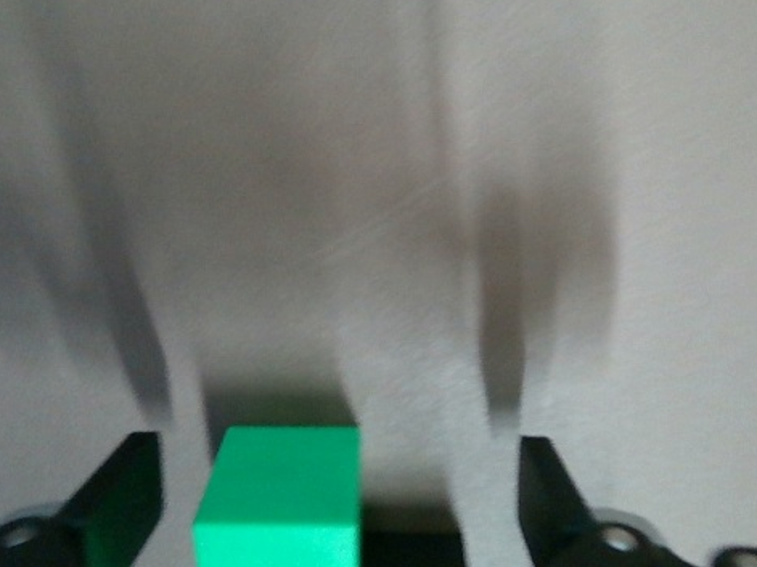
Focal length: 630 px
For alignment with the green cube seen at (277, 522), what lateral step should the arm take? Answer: left by 0.4 in
